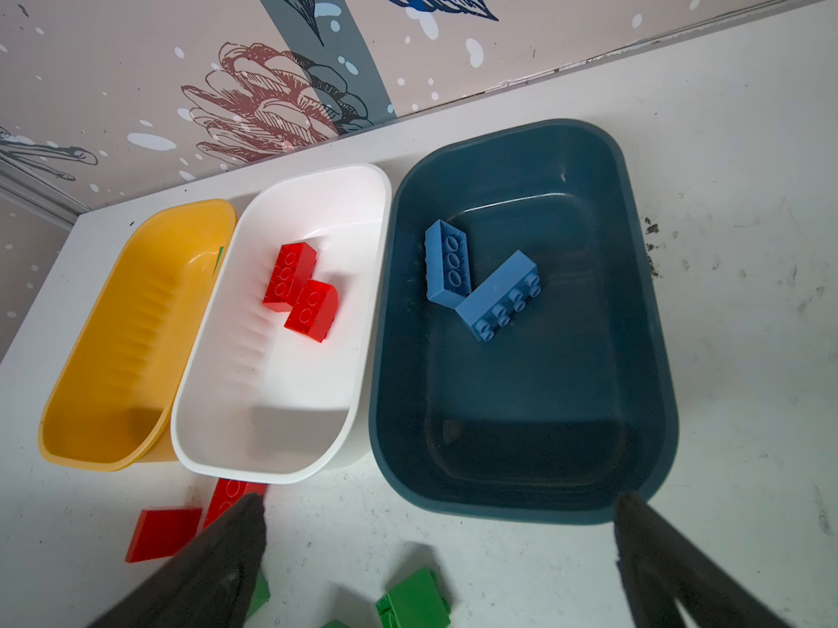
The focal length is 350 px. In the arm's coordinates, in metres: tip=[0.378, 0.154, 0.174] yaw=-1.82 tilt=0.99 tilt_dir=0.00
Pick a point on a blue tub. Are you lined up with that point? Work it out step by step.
Blue tub: pixel (520, 426)
Going straight down, the gripper lands at: (503, 505)
Error right in the image ≈ 0.004 m
Error up in the image ≈ 0.045 m
Image right, in the arm's axes = (cos(yaw), sin(yaw)) = (cos(-1.82), sin(-1.82)) = (-0.247, -0.969)
Image up, in the arm's axes = (-sin(yaw), cos(yaw)) = (0.969, -0.247)
Move = error right × image right + error up × image up = 0.004 × (-0.247, -0.969) + 0.045 × (0.969, -0.247) = (0.043, -0.015) m
New position = tip + move = (0.378, 0.154) + (0.043, -0.015) = (0.421, 0.139) m
Length of the move = √(0.043² + (-0.015)²) = 0.046 m
Lined up (within 0.02 m)? 0.046 ≥ 0.02, so no
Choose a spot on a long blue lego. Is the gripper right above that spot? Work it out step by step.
Long blue lego: pixel (499, 297)
Going straight down, the gripper lands at: (503, 505)
Error right in the image ≈ 0.003 m
Error up in the image ≈ 0.123 m
Image right, in the arm's axes = (cos(yaw), sin(yaw)) = (cos(-1.82), sin(-1.82)) = (-0.247, -0.969)
Image up, in the arm's axes = (-sin(yaw), cos(yaw)) = (0.969, -0.247)
Move = error right × image right + error up × image up = 0.003 × (-0.247, -0.969) + 0.123 × (0.969, -0.247) = (0.118, -0.033) m
New position = tip + move = (0.378, 0.154) + (0.118, -0.033) = (0.496, 0.121) m
Length of the move = √(0.118² + (-0.033)²) = 0.123 m
Lined up (within 0.02 m)? 0.123 ≥ 0.02, so no
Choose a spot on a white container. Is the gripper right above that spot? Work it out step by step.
White container: pixel (272, 404)
Going straight down, the gripper lands at: (503, 505)
Error right in the image ≈ -0.214 m
Error up in the image ≈ 0.076 m
Image right, in the arm's axes = (cos(yaw), sin(yaw)) = (cos(-1.82), sin(-1.82)) = (-0.247, -0.969)
Image up, in the arm's axes = (-sin(yaw), cos(yaw)) = (0.969, -0.247)
Move = error right × image right + error up × image up = -0.214 × (-0.247, -0.969) + 0.076 × (0.969, -0.247) = (0.127, 0.189) m
New position = tip + move = (0.378, 0.154) + (0.127, 0.189) = (0.505, 0.343) m
Length of the move = √(0.127² + 0.189²) = 0.228 m
Lined up (within 0.02 m)? 0.228 ≥ 0.02, so no
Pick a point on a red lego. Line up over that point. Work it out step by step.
Red lego: pixel (313, 312)
Going straight down, the gripper lands at: (503, 505)
Error right in the image ≈ -0.164 m
Error up in the image ≈ 0.144 m
Image right, in the arm's axes = (cos(yaw), sin(yaw)) = (cos(-1.82), sin(-1.82)) = (-0.247, -0.969)
Image up, in the arm's axes = (-sin(yaw), cos(yaw)) = (0.969, -0.247)
Move = error right × image right + error up × image up = -0.164 × (-0.247, -0.969) + 0.144 × (0.969, -0.247) = (0.180, 0.123) m
New position = tip + move = (0.378, 0.154) + (0.180, 0.123) = (0.558, 0.277) m
Length of the move = √(0.180² + 0.123²) = 0.218 m
Lined up already (within 0.02 m)? 0.218 ≥ 0.02, so no
